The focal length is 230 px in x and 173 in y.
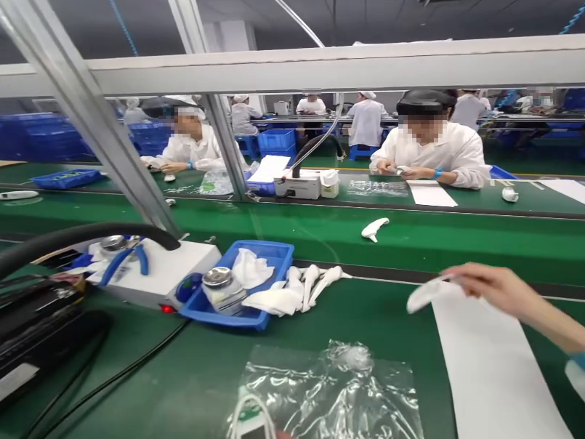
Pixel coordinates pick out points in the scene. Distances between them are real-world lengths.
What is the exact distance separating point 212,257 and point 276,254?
138 millimetres

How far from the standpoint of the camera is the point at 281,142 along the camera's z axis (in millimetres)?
3258

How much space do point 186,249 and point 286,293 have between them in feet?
0.73

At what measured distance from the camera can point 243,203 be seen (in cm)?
89.2

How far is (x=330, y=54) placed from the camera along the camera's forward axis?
0.776 feet

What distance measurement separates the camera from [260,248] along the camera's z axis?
1.799ft

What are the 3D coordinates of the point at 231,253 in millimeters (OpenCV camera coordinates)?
(-132, 98, 536)

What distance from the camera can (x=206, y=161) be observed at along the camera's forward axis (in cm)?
113.0

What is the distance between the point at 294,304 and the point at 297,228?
0.58 m

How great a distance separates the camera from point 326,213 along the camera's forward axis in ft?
2.98

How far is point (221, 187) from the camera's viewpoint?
38.53 inches

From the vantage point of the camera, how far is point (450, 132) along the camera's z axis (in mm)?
781

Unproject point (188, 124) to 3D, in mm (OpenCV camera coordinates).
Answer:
(-552, -680, 1209)

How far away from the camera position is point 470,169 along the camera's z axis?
779 millimetres

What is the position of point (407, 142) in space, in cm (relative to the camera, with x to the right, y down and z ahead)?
(51.5, -45.7, 91.3)
